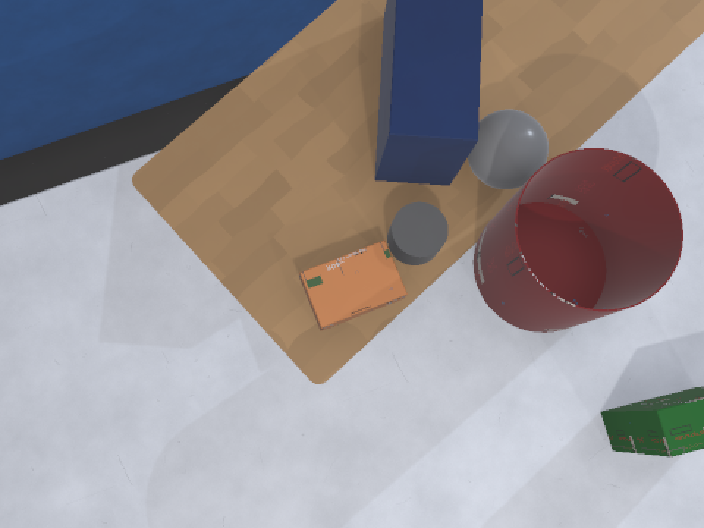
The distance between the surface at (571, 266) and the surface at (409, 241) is 6.2 inches.
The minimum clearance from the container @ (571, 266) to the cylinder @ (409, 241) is 1.2 inches.
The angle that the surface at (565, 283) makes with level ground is 0 degrees.
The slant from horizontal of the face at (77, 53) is 90 degrees.
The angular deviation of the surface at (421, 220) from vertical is 90 degrees.
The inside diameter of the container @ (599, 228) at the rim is 4.7 inches.
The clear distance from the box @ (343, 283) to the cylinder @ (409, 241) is 0.2 inches.
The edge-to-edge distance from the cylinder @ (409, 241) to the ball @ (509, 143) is 1.9 inches.
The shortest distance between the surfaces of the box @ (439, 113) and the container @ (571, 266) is 1.9 inches.
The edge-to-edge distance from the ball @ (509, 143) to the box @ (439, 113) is 0.4 inches.
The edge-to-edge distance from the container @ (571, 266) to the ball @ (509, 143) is 0.3 inches.
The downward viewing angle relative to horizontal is 79 degrees.
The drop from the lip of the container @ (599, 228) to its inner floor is 5.9 inches.
